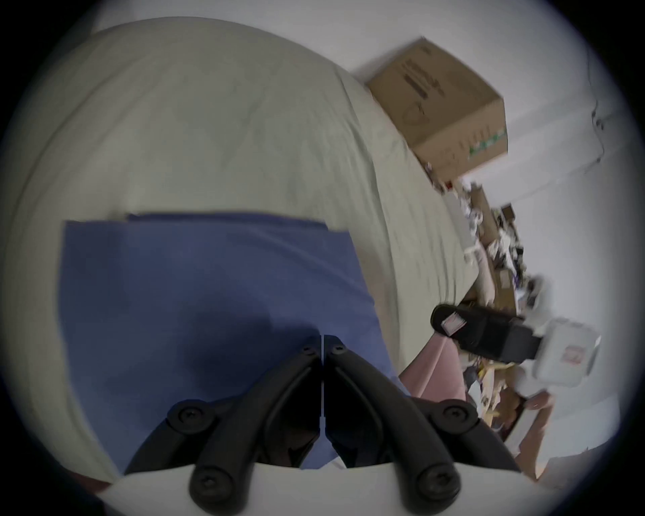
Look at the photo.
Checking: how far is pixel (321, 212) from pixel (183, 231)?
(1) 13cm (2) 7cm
1
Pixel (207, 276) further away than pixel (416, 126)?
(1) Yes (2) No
2
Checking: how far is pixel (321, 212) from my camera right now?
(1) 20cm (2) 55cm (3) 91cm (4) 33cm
1
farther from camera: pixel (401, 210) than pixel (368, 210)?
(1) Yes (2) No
1
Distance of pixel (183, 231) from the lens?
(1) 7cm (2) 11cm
2
